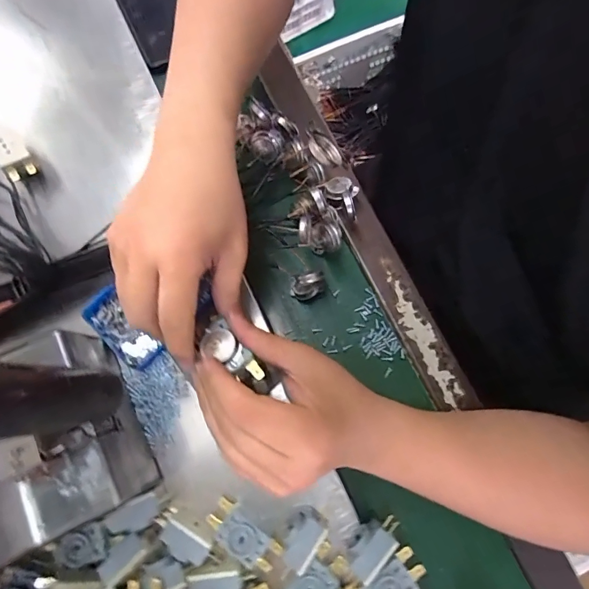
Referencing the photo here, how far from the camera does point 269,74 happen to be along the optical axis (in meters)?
0.392

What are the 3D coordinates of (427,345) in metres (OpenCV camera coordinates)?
(0.120, 0.046, 0.363)

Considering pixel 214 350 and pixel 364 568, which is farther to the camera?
pixel 364 568

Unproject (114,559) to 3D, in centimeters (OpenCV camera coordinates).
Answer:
(-13.1, 19.3, 29.3)

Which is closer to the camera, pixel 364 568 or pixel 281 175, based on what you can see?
pixel 364 568

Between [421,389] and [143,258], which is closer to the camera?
[143,258]

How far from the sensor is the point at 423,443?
28.3 cm

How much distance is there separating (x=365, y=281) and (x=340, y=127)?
2.207ft

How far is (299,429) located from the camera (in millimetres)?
222

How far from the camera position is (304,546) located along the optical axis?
0.288 meters

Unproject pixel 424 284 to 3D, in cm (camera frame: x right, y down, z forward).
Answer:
(12.4, -1.0, 38.5)

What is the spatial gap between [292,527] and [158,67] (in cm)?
45.4

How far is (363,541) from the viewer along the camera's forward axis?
0.962ft

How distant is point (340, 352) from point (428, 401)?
8.8 centimetres

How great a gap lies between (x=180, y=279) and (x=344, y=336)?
183 mm

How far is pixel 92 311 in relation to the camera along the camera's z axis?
0.343 m

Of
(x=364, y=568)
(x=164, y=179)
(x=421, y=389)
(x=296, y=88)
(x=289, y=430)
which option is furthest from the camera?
(x=296, y=88)

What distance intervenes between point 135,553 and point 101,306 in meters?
0.192

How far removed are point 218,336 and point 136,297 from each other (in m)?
0.055

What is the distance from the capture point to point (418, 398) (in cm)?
35.9

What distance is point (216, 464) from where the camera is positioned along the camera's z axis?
35.8cm

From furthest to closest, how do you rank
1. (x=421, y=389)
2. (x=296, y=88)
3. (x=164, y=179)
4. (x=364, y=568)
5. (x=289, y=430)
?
1. (x=296, y=88)
2. (x=421, y=389)
3. (x=364, y=568)
4. (x=164, y=179)
5. (x=289, y=430)

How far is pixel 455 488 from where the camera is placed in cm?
29.3
